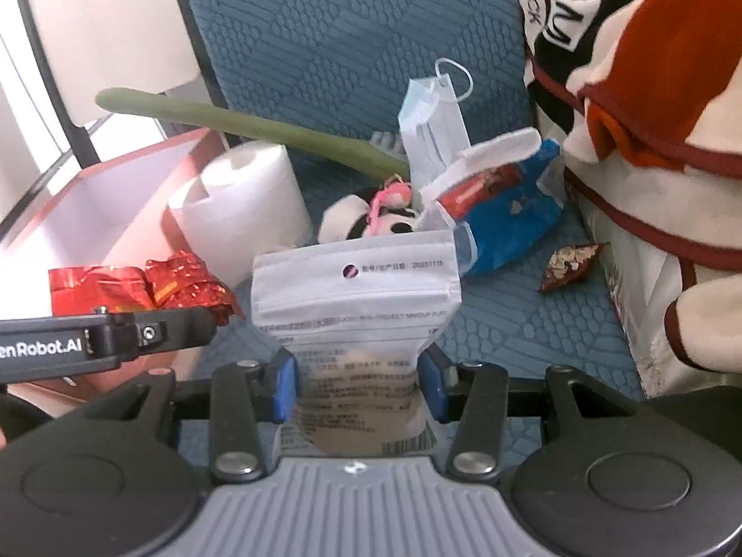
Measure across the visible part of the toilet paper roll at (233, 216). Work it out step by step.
Real span: about 12.9 cm
Edge pixels: (189, 244), (295, 179)
Apparent span = sqrt((295 - 189)^2 + (244 - 179)^2) = 124 px
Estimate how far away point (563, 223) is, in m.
0.364
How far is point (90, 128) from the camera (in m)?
0.591
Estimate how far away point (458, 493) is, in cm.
4.9
